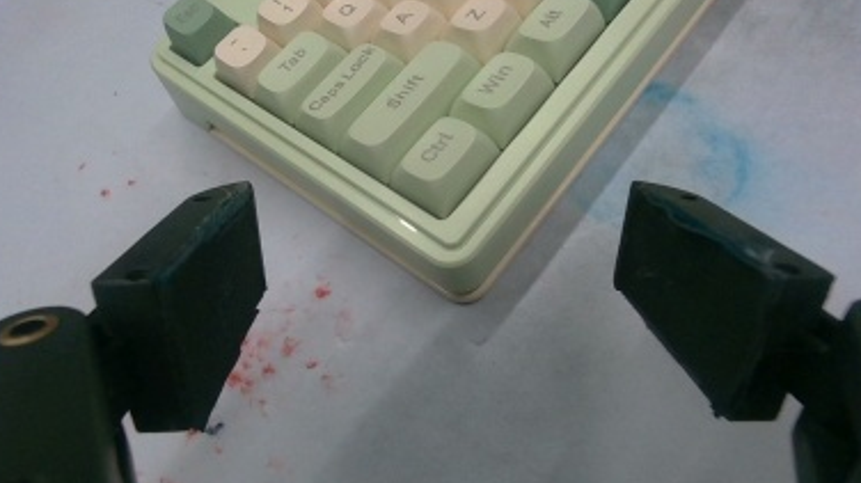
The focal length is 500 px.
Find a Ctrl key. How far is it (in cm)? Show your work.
Pixel: (445, 165)
Endpoints: (413, 201), (473, 129)
Size in pixels = sqrt((473 - 413)^2 + (201 - 129)^2) = 94 px
Physical size ≈ 2.2 cm
Depth = focal length * physical size / size in pixels = 500 * 2.2 / 94 = 11.7 cm
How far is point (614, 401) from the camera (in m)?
0.109
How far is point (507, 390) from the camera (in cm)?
11.7
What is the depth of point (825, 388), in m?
0.067
